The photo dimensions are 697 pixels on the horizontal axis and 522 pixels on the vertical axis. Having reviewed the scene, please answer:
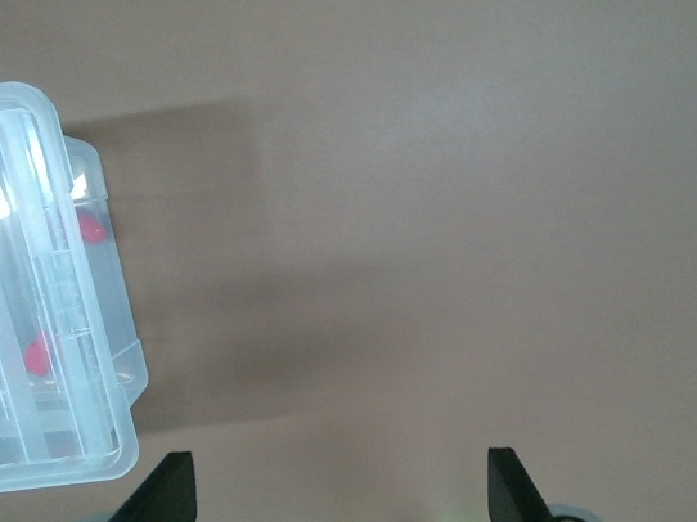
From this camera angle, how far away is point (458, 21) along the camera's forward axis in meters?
0.585

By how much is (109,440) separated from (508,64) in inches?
23.84

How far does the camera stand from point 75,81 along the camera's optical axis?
0.631 meters

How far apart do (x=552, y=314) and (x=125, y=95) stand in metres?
0.602

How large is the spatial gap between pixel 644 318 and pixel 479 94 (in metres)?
0.357

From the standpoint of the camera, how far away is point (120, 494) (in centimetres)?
70.9

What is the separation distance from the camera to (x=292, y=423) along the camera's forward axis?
0.683 meters

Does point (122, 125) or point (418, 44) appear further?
point (122, 125)

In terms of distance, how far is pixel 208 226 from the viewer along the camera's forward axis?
0.647 m

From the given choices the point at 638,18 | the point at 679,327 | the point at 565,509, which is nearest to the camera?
the point at 638,18

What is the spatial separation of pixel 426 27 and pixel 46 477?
2.134ft

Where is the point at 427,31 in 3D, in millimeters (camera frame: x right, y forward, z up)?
(94, 589, 271)

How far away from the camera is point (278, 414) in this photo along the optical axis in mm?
682

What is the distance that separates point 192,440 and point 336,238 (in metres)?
0.351

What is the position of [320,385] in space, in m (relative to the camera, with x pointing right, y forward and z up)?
(-0.037, 0.671, -0.168)

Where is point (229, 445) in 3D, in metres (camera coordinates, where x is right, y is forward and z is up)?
(-0.166, 0.696, -0.259)

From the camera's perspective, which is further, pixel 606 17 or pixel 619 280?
pixel 619 280

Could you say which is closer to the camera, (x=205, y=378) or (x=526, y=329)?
(x=526, y=329)

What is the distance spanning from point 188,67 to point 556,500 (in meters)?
0.751

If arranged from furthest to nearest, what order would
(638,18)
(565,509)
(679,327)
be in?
(565,509)
(679,327)
(638,18)

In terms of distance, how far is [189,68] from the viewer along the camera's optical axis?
61.8 centimetres

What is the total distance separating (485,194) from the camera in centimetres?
61.3

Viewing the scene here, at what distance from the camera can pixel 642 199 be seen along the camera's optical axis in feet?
1.962
